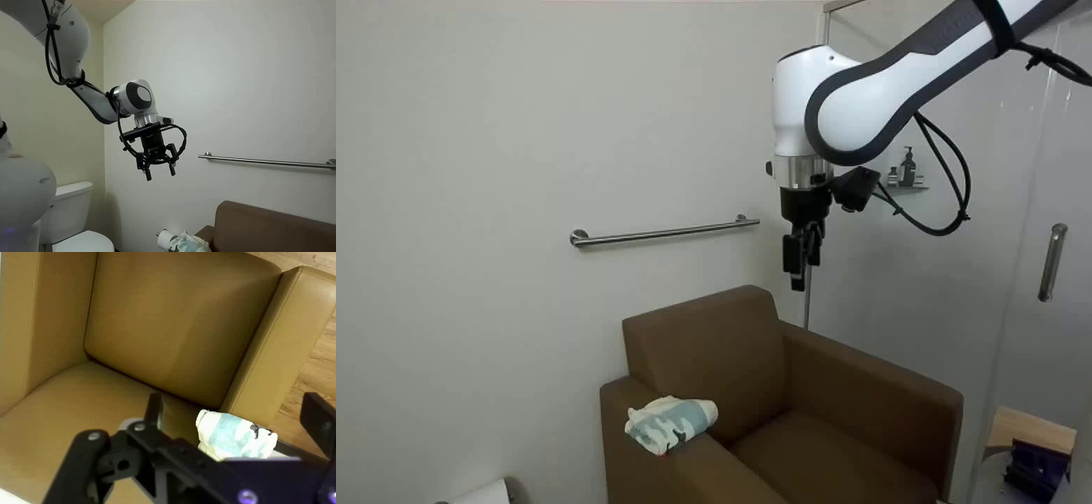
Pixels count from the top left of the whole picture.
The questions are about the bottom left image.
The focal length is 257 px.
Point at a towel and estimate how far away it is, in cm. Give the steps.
Position in the image: (235, 433)
Edge pixels: (197, 433), (275, 445)
Span in pixels = √((275 - 197)² + (445 - 433)²) = 79 px
Actual span ≈ 18.0 cm
Depth = focal length · actual span / span in pixels = 257 · 18.0 / 79 = 58.6 cm
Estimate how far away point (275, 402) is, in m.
0.589
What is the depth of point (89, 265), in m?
0.764
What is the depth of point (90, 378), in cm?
88.4
